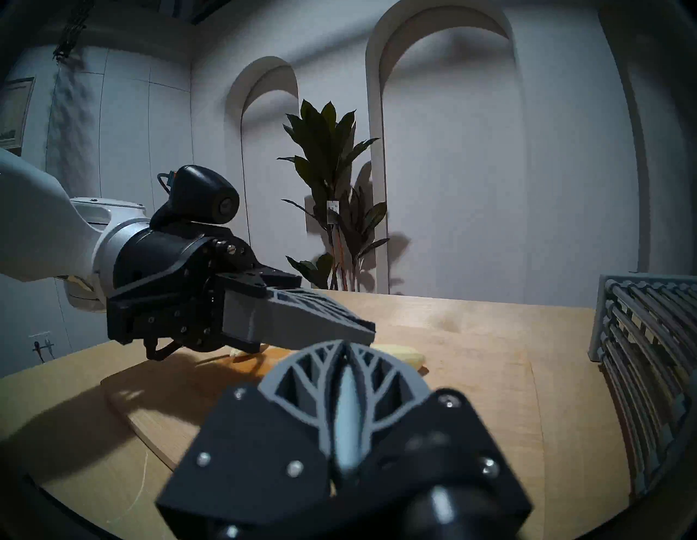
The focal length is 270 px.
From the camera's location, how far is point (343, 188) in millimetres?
1557

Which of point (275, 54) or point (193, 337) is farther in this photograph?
point (275, 54)

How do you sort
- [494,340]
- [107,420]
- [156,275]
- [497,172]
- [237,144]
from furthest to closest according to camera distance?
1. [237,144]
2. [497,172]
3. [494,340]
4. [107,420]
5. [156,275]

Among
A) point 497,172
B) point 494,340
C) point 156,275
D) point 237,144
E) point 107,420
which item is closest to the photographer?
point 156,275

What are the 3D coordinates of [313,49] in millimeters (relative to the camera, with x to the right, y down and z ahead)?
(-200, -1415, 1524)

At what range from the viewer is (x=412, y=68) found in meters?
1.441

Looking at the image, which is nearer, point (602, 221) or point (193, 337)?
point (193, 337)

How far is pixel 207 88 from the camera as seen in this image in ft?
6.786

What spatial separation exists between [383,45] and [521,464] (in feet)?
6.640

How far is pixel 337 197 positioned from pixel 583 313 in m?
1.372

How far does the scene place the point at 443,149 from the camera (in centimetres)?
145.1

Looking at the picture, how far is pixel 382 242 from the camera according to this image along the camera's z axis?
1471mm

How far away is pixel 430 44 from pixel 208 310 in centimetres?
190.2

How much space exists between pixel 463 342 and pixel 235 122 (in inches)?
100.14

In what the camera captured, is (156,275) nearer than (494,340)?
Yes

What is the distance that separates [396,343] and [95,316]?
2317 mm

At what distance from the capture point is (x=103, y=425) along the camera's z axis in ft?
0.577

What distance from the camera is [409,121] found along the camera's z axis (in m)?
1.517

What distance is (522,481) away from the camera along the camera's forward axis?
107mm

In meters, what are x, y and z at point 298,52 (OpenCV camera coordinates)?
(-0.309, -1.451, 1.582)

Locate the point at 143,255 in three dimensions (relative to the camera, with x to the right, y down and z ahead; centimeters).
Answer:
(-13.1, -1.0, 15.9)

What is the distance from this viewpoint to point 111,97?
1.565m

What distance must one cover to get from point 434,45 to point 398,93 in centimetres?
35.4
